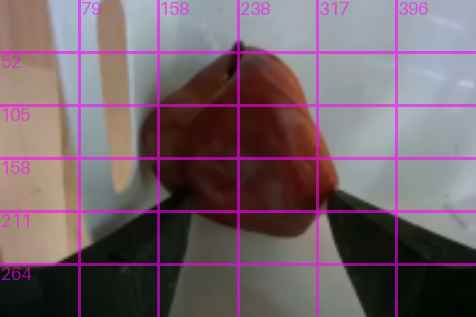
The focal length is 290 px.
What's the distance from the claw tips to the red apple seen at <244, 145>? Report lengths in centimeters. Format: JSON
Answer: {"answer_cm": 2.4}
